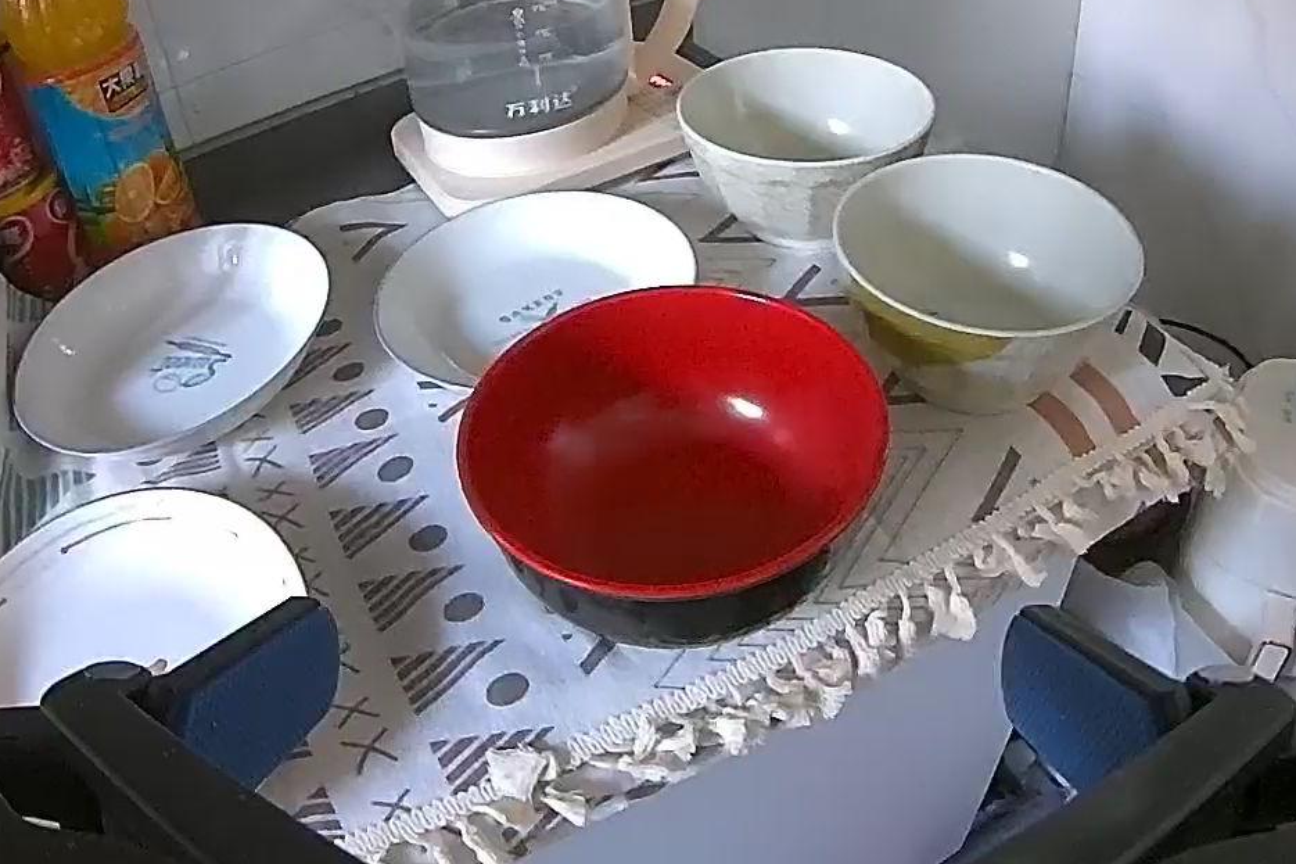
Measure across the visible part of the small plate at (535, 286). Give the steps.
Actual span ≈ 17.4 cm
Opposite edges: (382, 340), (656, 211)
Span in pixels = sqrt((656 - 382)^2 + (340 - 211)^2) = 303 px
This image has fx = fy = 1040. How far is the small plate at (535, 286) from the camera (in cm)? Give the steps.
Depth = focal length * actual span / span in pixels = 1040 * 17.4 / 303 = 59.7 cm
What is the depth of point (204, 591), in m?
0.435
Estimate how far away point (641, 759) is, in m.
0.392
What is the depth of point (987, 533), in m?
0.455
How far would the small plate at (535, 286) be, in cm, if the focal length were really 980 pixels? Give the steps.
Depth = focal length * actual span / span in pixels = 980 * 17.4 / 303 = 56.3 cm
